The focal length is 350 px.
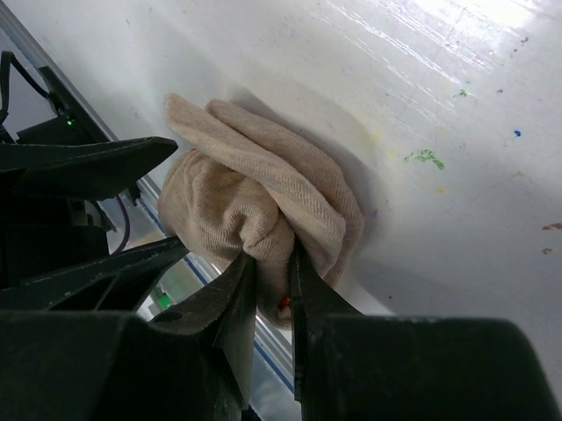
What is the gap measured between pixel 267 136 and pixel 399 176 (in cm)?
4.9

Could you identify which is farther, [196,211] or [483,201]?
[196,211]

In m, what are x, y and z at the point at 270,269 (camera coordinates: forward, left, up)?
(0.126, 0.007, -0.022)

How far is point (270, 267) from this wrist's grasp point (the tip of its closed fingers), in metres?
0.024

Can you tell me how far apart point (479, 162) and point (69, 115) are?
16.78 inches

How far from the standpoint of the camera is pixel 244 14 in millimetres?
106

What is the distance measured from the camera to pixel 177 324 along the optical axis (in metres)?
0.068

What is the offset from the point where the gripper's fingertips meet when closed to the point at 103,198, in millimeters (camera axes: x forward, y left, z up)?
(49, 102, 24)

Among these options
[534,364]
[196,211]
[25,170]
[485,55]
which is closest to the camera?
[534,364]

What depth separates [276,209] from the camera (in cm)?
12.1

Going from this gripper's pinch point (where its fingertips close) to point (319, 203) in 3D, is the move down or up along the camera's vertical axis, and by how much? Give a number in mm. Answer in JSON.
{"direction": "up", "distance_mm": 20}

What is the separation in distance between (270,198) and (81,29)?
8.69 inches

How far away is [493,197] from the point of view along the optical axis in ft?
0.251

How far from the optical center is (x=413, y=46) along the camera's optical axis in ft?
0.236

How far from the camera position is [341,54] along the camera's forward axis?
8.7 cm

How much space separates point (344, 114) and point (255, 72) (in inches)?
1.56

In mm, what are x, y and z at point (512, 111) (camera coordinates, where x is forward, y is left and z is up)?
(64, -42, 18)

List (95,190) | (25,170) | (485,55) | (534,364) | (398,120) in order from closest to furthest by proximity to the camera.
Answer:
(534,364)
(485,55)
(398,120)
(25,170)
(95,190)

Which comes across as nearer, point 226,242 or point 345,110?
point 345,110

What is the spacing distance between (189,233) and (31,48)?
45.3 cm

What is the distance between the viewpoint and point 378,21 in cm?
7.5

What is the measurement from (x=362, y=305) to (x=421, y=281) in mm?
43

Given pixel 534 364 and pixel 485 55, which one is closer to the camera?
pixel 534 364

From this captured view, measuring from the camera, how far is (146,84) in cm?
20.1

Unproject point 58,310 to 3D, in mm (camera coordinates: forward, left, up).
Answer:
(145, 98, -43)

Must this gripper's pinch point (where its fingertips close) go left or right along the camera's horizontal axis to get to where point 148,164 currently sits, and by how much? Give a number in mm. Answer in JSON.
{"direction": "left", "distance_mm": 66}

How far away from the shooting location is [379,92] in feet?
0.276
